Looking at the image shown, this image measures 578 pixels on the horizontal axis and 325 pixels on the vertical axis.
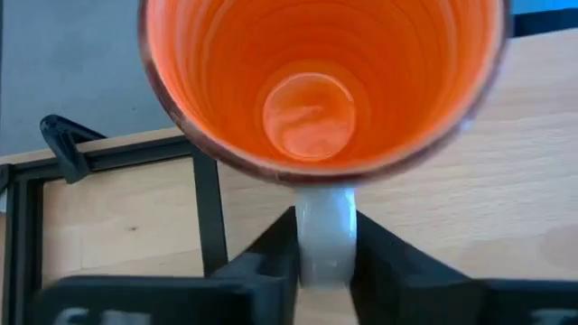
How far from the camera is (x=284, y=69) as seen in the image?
0.441 feet

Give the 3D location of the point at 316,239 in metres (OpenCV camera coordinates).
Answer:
(0.007, 0.021, 0.083)

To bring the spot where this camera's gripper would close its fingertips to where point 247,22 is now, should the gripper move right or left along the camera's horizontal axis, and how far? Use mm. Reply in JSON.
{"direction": "left", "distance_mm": 26}

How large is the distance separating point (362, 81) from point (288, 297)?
0.318 ft

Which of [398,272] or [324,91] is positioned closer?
[398,272]

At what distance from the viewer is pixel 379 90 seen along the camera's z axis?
121mm

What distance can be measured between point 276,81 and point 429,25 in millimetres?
70

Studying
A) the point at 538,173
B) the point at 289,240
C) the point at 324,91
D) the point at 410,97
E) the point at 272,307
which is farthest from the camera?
the point at 538,173

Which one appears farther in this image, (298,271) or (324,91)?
(324,91)

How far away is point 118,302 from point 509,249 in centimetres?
36.8

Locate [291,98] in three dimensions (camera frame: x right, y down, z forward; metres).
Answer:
(0.000, -0.032, 0.142)

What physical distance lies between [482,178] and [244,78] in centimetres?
30.2

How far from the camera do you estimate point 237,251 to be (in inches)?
11.87

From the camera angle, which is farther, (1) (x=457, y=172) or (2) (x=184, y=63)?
(1) (x=457, y=172)

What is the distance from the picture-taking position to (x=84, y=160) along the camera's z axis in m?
0.309

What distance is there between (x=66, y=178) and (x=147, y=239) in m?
0.104

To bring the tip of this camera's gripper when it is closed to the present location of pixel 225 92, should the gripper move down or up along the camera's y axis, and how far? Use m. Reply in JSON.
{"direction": "up", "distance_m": 0.047}

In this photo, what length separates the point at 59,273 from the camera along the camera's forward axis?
298mm

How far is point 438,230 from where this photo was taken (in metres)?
0.304

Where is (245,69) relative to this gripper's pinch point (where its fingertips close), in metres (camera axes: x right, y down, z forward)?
(-0.029, -0.058, 0.010)

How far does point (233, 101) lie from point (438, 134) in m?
0.080

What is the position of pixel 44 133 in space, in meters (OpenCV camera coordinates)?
(-0.249, -0.033, 0.292)

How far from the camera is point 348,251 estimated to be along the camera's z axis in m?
0.084

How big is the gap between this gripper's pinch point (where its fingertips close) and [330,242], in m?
0.027

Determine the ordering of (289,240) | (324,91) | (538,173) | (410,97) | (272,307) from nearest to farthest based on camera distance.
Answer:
(272,307) → (289,240) → (410,97) → (324,91) → (538,173)

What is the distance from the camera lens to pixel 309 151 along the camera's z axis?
138mm

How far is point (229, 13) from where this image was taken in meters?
0.099
